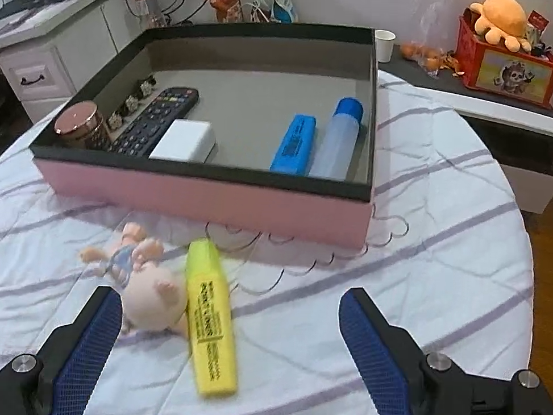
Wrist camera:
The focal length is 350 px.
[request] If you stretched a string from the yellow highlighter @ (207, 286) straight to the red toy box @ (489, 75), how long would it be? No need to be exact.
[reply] Around 103 centimetres
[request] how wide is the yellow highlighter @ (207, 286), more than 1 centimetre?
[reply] Yes
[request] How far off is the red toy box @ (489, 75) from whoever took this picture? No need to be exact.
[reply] Around 76 centimetres
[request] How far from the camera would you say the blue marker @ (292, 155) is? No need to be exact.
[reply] Around 26 centimetres
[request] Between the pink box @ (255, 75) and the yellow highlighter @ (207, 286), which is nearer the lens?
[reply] The yellow highlighter
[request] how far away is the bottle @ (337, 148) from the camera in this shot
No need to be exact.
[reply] Around 25 centimetres
